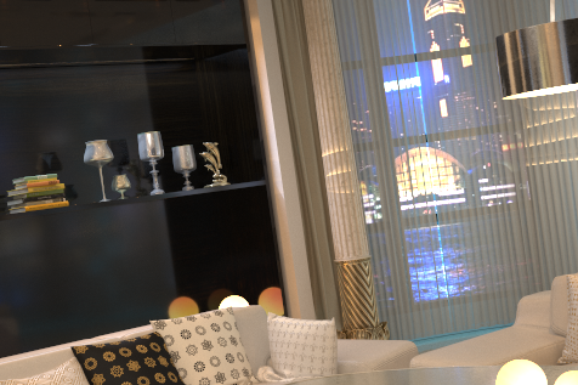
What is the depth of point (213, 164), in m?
7.008
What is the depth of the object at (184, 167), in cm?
723.3
